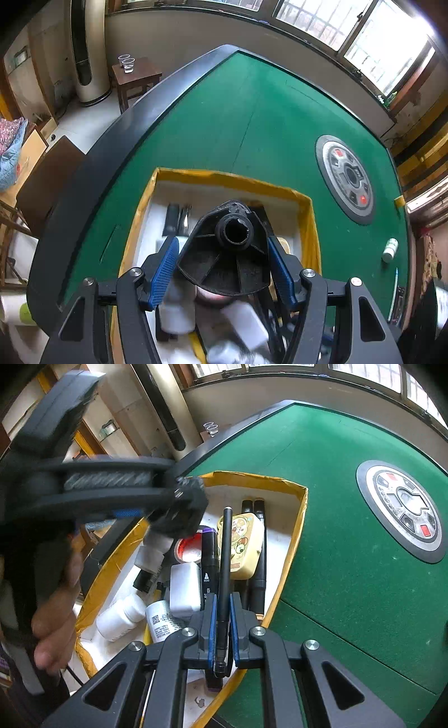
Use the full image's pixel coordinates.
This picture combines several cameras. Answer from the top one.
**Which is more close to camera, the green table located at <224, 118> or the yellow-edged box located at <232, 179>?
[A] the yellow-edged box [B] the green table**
[A]

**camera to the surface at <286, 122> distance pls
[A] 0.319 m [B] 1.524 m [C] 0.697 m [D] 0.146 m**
[A]

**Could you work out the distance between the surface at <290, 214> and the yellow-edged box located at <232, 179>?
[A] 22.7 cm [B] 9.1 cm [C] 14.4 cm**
[B]

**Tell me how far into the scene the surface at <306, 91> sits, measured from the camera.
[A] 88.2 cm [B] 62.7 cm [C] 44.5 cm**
[C]

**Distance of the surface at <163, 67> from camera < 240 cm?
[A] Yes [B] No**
[A]

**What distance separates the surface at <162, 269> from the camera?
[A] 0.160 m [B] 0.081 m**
[B]

